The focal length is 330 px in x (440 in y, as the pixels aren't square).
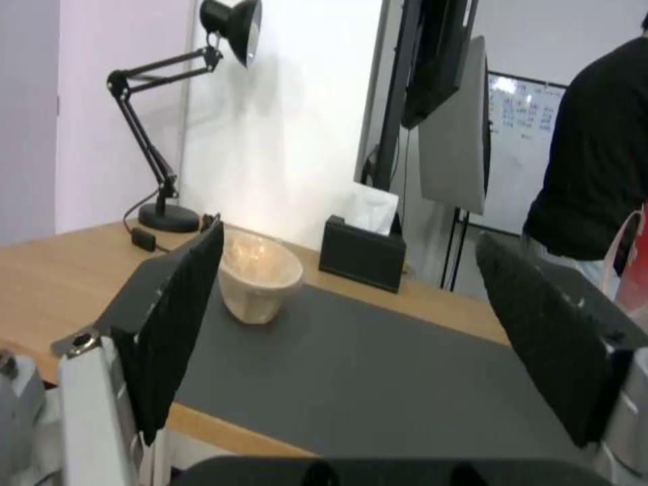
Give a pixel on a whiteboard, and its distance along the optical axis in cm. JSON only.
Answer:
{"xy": [524, 152], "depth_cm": 246.9}

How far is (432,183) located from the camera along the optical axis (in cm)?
207.3

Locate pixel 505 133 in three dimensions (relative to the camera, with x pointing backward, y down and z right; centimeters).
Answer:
(-247.6, -62.2, 138.5)

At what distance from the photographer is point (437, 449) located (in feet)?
1.167

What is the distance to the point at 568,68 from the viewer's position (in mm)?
2432

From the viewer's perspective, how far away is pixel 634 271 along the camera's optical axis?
0.493 meters

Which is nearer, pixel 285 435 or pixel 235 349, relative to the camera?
pixel 285 435

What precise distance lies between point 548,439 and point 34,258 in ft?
2.520

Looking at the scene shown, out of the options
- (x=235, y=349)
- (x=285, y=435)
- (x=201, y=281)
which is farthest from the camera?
(x=235, y=349)

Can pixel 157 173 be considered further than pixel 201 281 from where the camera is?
Yes

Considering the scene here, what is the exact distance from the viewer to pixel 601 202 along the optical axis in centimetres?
115.5

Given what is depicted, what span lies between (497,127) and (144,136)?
2.479m

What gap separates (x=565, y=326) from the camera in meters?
0.088

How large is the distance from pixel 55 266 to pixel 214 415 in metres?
0.374

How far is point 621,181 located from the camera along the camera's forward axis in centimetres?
112.4

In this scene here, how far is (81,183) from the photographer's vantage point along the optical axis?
100.2cm

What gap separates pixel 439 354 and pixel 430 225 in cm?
259.2

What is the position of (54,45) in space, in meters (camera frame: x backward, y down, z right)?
(-0.933, -0.422, -0.764)
